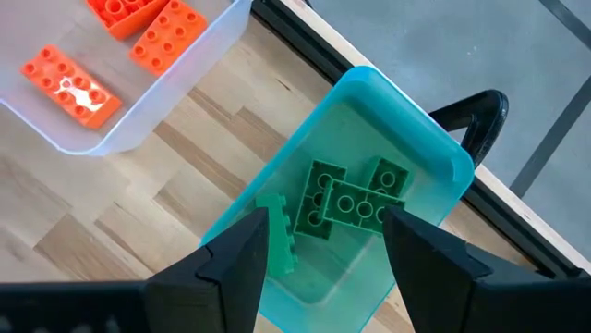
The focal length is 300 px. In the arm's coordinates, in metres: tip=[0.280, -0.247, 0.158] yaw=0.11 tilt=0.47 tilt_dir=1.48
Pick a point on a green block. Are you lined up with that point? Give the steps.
Green block: at (282, 260)
Where the gripper would land: (297, 207)
Offset right in the picture: about -0.013 m
Offset up in the picture: about -0.041 m
Picture right, in the arm's axes = (cos(yaw), sin(yaw)) = (cos(0.11), sin(0.11)) = (0.994, 0.110)
Picture up, in the arm's axes = (-sin(yaw), cos(yaw)) = (-0.110, 0.994)
Move = offset right * picture right + offset up * picture up = -0.013 * (0.994, 0.110) + (-0.041) * (-0.110, 0.994) = (-0.008, -0.042) m
Goal = tip + move = (0.280, -0.247) + (-0.008, -0.042) = (0.272, -0.289) m
Length of the move = sqrt((-0.008)^2 + (-0.042)^2) = 0.043 m
Lined up (within 0.02 m)? 0.043 >= 0.02, so no
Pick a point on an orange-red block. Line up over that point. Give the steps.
Orange-red block: at (54, 73)
Where the gripper would land: (297, 207)
Offset right in the picture: about -0.192 m
Offset up in the picture: about 0.104 m
Picture right, in the arm's axes = (cos(yaw), sin(yaw)) = (cos(0.11), sin(0.11)) = (0.994, 0.110)
Picture up, in the arm's axes = (-sin(yaw), cos(yaw)) = (-0.110, 0.994)
Move = offset right * picture right + offset up * picture up = -0.192 * (0.994, 0.110) + 0.104 * (-0.110, 0.994) = (-0.202, 0.082) m
Goal = tip + move = (0.280, -0.247) + (-0.202, 0.082) = (0.078, -0.165) m
Length of the move = sqrt((-0.202)^2 + 0.082^2) = 0.218 m
Lined up already (within 0.02 m)? 0.218 >= 0.02, so no
